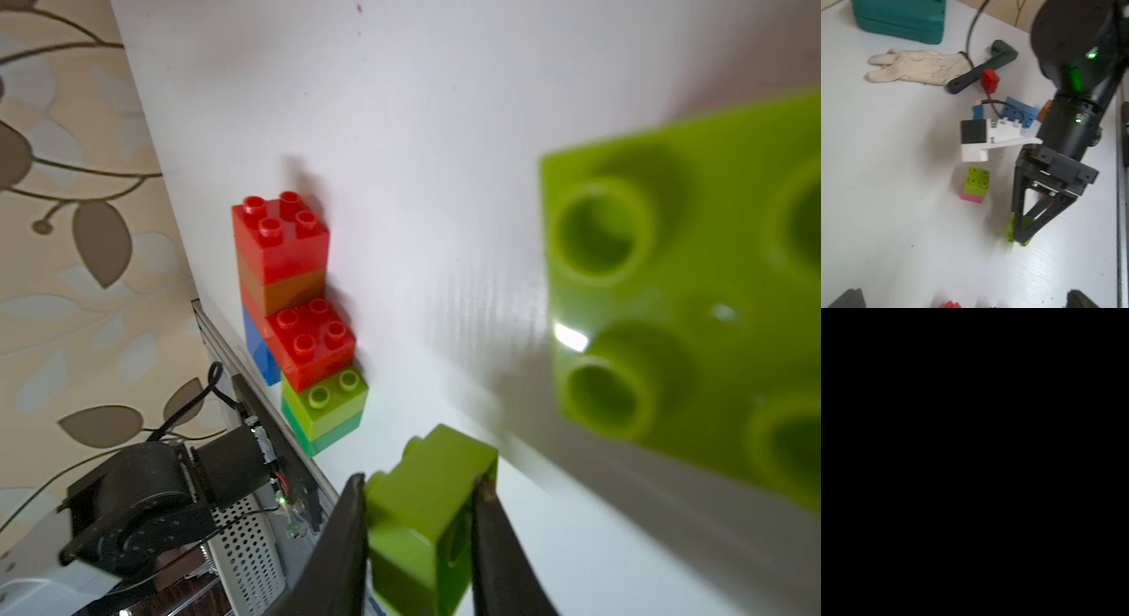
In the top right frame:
How far ahead, along the approach direction, is the lime-on-pink brick at (974, 185) from the gripper fingers?
a) 27.1 centimetres b) 39.6 centimetres c) 18.6 centimetres d) 57.9 centimetres
-> c
Is the lime-on-pink brick at (974, 185) left or right of the gripper, and by how much? In cm, please.
-> Right: 1.4 centimetres
